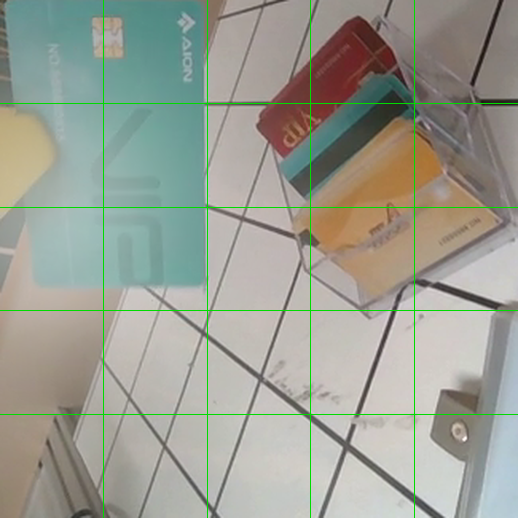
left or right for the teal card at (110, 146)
left

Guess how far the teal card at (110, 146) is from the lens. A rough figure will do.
0.18 m

